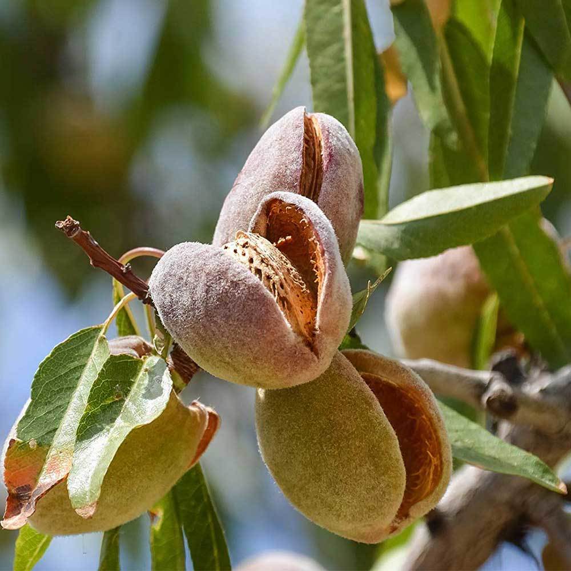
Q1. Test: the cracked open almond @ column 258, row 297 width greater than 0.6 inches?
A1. yep

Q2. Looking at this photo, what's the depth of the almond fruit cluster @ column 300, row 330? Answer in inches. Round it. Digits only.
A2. 11

